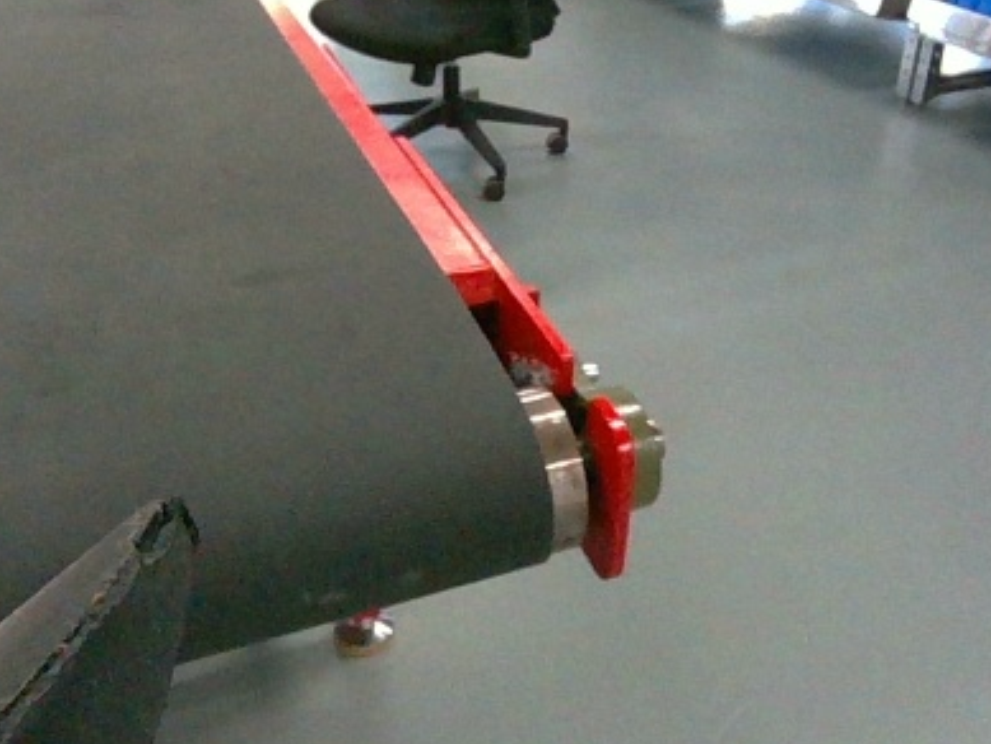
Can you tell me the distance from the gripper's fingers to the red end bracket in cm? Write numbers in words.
Forty centimetres

